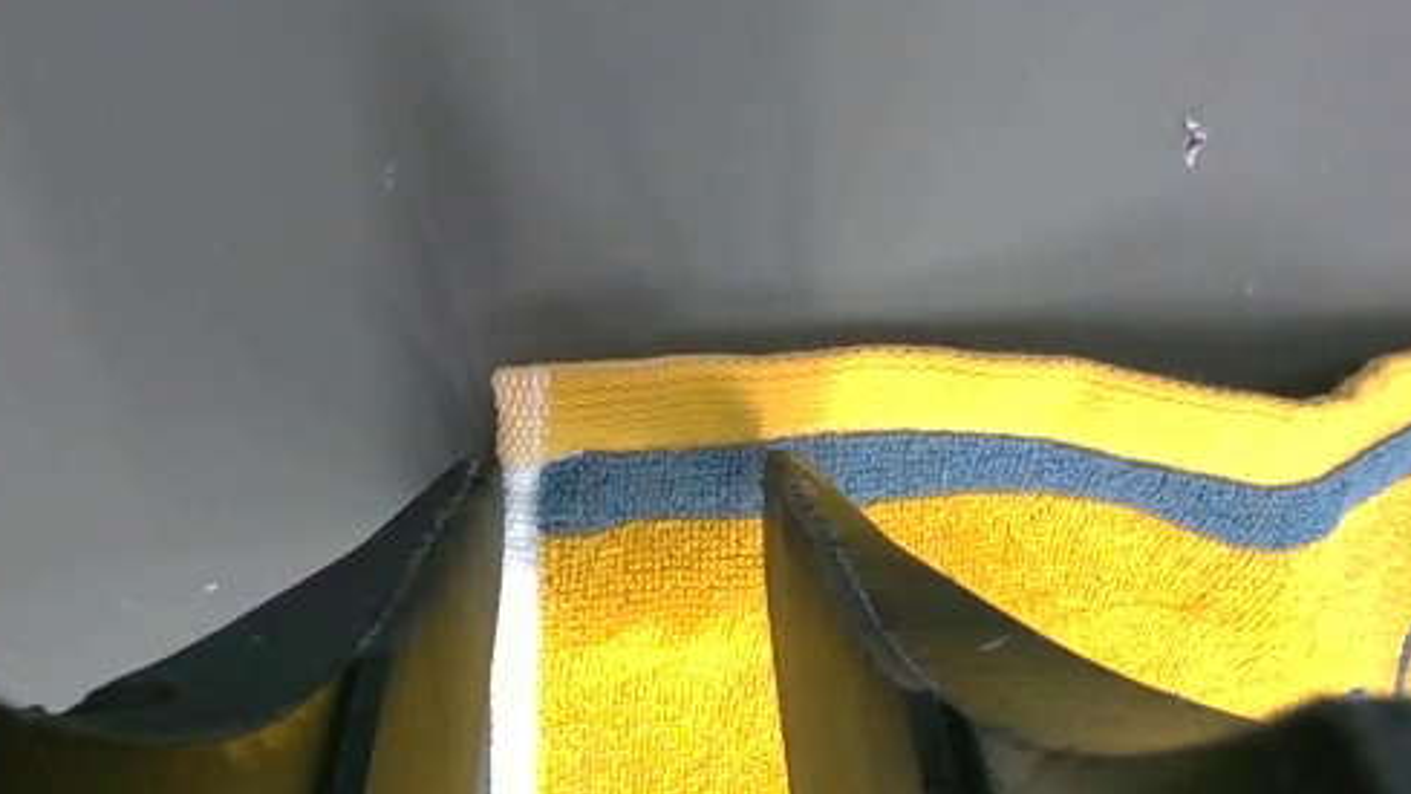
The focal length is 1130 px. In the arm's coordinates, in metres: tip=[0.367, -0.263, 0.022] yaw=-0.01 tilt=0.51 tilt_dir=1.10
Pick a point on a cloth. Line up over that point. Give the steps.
Cloth: at (1256, 552)
Going straight down, the gripper lands at: (625, 477)
Offset right in the picture ≈ 0.104 m
Offset up in the picture ≈ -0.028 m
Picture right, in the arm's axes = (cos(yaw), sin(yaw)) = (cos(-0.01), sin(-0.01)) = (1.000, -0.010)
Picture up, in the arm's axes = (-sin(yaw), cos(yaw)) = (0.010, 1.000)
Move = offset right × picture right + offset up × picture up = 0.104 × (1.000, -0.010) + (-0.028) × (0.010, 1.000) = (0.104, -0.029) m
New position = tip + move = (0.367, -0.263) + (0.104, -0.029) = (0.471, -0.292) m
Length of the move = √(0.104² + (-0.029)²) = 0.108 m
Lined up already (within 0.02 m)? 0.108 ≥ 0.02, so no
